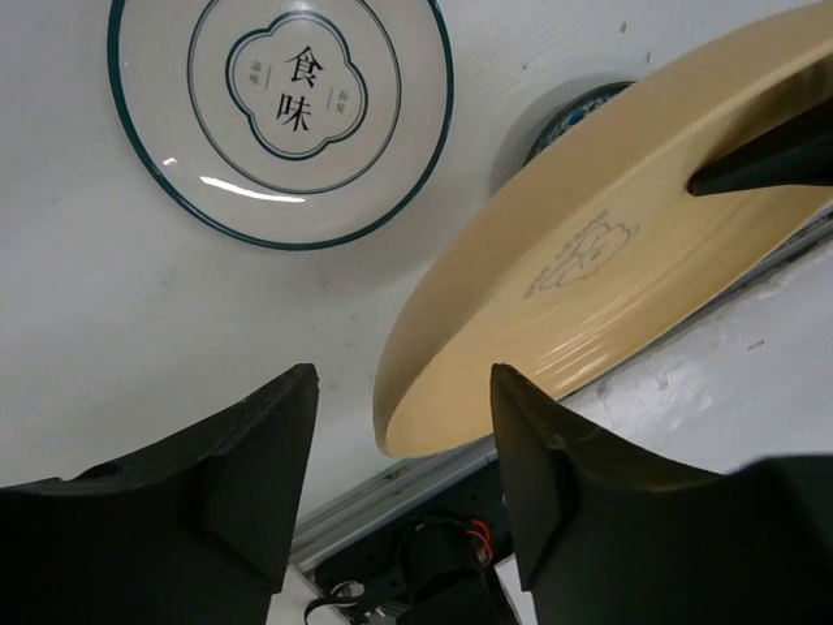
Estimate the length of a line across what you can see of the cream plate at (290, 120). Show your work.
Real span ~ 17.6 cm
Opposite edges: (124, 124), (448, 124)
Apparent span = 448 - 124 = 324 px
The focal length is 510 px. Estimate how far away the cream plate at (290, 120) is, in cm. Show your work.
Distance = focal length * real span / apparent span = 510 * 17.6 / 324 = 27.7 cm
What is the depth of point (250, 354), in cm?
34.2
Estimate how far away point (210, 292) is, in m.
0.32
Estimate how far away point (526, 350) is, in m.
0.22
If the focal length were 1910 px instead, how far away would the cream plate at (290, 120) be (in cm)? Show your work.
Distance = focal length * real span / apparent span = 1910 * 17.6 / 324 = 103.8 cm
